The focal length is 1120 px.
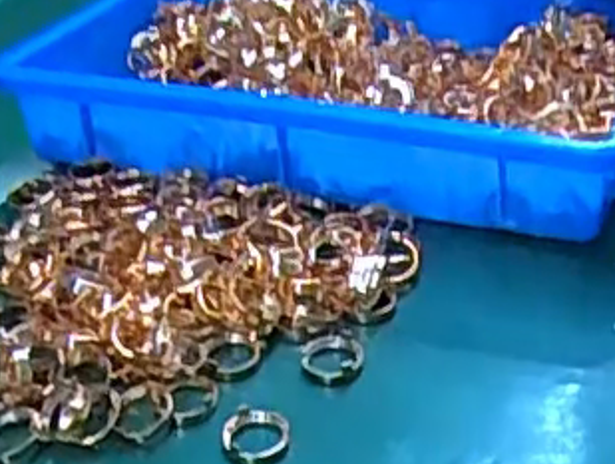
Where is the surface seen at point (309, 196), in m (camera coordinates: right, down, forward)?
(0.001, -0.019, 0.597)

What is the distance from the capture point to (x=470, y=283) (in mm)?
537

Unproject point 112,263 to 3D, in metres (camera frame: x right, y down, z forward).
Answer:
(-0.089, 0.015, 0.524)

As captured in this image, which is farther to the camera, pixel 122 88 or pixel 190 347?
pixel 122 88

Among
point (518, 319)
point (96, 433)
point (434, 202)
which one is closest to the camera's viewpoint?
point (96, 433)

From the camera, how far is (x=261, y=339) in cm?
50.4

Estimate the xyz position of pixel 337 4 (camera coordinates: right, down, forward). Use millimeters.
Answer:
(20, -147, 731)

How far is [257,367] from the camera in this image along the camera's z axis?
493mm

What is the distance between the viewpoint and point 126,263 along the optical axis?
20.55 inches

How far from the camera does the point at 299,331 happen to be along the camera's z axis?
50.8cm

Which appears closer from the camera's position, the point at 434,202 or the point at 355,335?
the point at 355,335

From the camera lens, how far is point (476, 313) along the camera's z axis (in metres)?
0.511

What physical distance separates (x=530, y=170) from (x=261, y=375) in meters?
0.166

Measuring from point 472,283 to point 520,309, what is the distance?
3.2 cm

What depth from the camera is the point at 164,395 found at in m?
0.471

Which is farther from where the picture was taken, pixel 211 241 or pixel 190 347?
pixel 211 241

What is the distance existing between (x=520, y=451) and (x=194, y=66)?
35.6 cm

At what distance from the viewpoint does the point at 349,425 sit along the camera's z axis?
0.467 metres

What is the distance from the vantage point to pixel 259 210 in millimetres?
571

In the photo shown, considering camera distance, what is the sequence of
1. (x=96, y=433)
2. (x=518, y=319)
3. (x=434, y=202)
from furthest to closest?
(x=434, y=202), (x=518, y=319), (x=96, y=433)

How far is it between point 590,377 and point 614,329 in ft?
0.136

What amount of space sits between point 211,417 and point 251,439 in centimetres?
2.5

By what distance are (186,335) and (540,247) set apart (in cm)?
19.3
